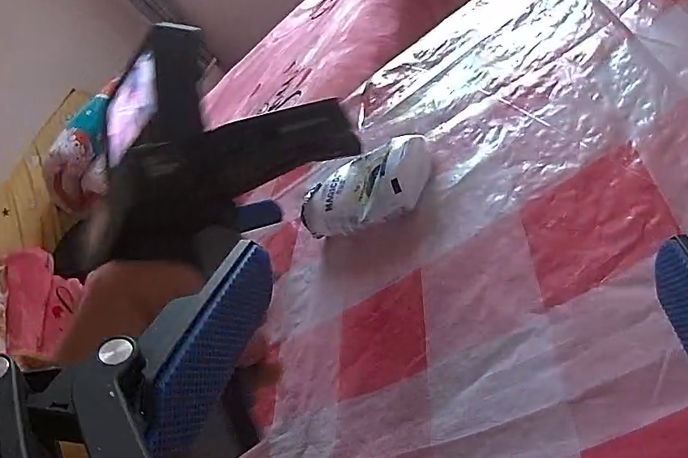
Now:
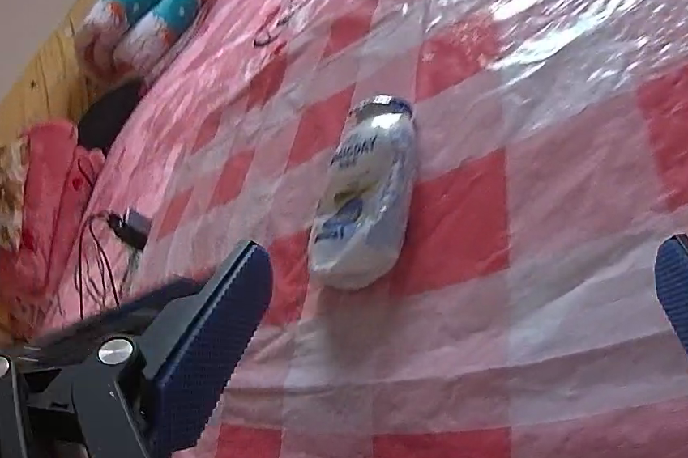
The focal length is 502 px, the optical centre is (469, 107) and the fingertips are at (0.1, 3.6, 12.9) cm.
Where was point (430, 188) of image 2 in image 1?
[365, 307]
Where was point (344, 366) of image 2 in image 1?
out of view
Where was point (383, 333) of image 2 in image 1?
[337, 429]
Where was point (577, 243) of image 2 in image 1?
[476, 344]
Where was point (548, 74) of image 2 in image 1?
[452, 202]
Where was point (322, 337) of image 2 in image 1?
[291, 437]
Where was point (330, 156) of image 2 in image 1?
[287, 279]
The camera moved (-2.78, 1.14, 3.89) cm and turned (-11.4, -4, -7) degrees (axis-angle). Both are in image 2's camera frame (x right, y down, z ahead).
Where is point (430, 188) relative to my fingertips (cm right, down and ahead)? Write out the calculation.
Match in image 1: (365, 307)
Lens distortion: too large to triangulate
Estimated depth ≈ 21.5 cm
Right of the camera = (x - centre x) × depth / focal length = (430 - 469) × 21.5 / 502 = -1.7 cm
Down from the camera = (y - centre y) × depth / focal length = (188 - 107) × 21.5 / 502 = 3.5 cm
From the fingertips = (right, down, depth) - fingertips = (-1.7, 3.5, 21.5) - (0.1, 3.6, 12.9) = (-1.8, -0.1, 8.6) cm
Between the fingers? no
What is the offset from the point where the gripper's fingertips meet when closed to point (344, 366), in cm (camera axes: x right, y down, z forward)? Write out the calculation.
Match in image 1: out of view, so can't triangulate
Estimated depth ≈ 17.6 cm
Right of the camera ≈ -5.0 cm
Down from the camera ≈ 10.4 cm
From the fingertips = (right, down, depth) - fingertips = (-5.0, 10.4, 17.6) - (0.1, 3.6, 12.9) = (-5.1, 6.8, 4.7) cm
Between the fingers? no
